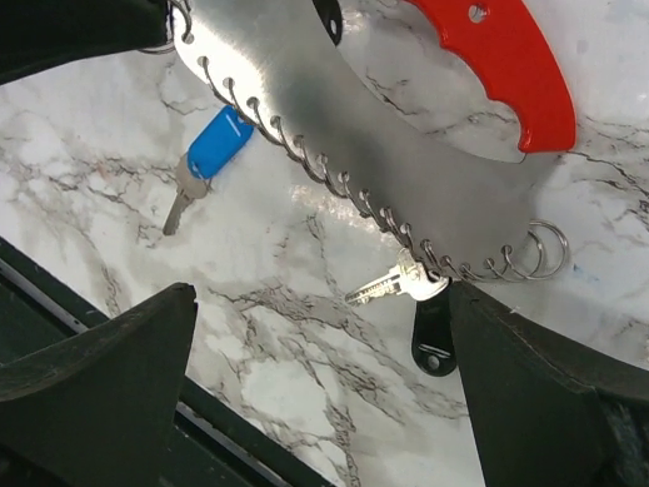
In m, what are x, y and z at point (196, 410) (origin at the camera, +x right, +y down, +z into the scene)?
(-0.078, 0.102, 0.305)

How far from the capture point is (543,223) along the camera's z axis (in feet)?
0.606

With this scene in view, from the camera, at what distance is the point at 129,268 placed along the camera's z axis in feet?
1.015

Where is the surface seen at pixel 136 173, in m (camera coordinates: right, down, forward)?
(-0.111, -0.042, 0.293)

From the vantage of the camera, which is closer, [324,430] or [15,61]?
[15,61]

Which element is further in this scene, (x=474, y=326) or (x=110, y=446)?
(x=474, y=326)

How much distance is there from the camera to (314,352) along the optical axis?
25.1 centimetres

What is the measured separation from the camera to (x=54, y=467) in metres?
0.078

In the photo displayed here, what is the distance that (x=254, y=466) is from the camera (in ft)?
0.951

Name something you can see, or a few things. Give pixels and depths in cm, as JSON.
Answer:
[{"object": "plate", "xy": [349, 113], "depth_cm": 16.3}, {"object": "hanging silver key", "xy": [387, 286], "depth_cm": 22.4}, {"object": "blue-headed key", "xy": [218, 148], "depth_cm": 25.4}]

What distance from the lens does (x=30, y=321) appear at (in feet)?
1.233

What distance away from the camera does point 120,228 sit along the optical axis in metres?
0.308

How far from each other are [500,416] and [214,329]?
0.207 metres

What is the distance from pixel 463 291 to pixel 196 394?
0.220 m

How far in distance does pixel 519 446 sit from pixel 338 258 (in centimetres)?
15.0

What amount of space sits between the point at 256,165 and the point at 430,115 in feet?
0.304

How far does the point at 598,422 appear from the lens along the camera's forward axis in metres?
0.062

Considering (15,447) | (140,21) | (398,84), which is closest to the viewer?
(15,447)
